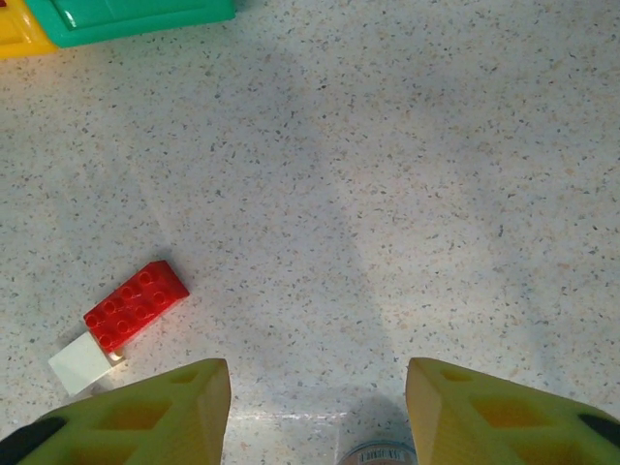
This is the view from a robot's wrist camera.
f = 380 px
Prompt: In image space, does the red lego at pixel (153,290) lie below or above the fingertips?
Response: Above.

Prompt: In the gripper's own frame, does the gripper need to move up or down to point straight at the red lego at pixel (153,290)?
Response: Down.

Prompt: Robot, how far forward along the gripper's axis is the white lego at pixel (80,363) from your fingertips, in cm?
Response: ~12.6 cm.

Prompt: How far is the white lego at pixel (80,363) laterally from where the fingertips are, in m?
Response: 0.162 m left.

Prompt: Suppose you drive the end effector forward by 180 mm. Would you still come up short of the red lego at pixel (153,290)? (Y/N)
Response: N.

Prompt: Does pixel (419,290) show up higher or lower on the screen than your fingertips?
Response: Higher.

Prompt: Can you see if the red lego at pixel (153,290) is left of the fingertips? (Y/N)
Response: Y.

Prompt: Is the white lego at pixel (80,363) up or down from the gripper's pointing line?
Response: Down.

